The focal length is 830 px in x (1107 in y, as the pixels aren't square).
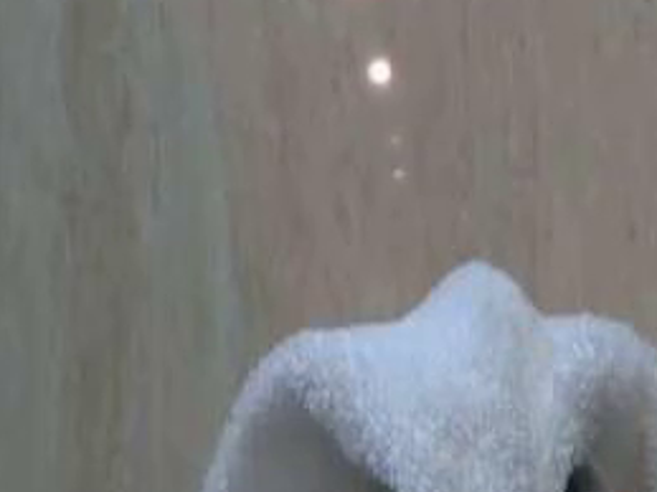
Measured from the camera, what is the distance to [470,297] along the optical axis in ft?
0.652

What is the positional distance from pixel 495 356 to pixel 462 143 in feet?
0.482

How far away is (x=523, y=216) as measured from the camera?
313mm

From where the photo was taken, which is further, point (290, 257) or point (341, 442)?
point (290, 257)

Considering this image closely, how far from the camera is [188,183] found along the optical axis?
33.4 cm

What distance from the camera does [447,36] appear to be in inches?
12.82

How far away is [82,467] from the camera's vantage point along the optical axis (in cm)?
32.7

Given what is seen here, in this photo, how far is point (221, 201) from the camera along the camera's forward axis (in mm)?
331

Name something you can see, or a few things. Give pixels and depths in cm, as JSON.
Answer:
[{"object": "towel", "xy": [483, 386], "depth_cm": 17.7}]

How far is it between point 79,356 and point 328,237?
102 millimetres

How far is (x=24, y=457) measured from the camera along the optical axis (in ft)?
1.087

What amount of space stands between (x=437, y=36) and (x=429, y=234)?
6.1 centimetres

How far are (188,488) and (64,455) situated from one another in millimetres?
49

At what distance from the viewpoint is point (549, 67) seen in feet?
1.043

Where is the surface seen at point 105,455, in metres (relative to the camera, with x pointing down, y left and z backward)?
(0.060, 0.083, -0.327)

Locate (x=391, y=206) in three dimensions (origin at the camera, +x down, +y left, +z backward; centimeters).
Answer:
(-1.1, -2.6, -32.1)

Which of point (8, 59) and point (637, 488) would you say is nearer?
point (637, 488)
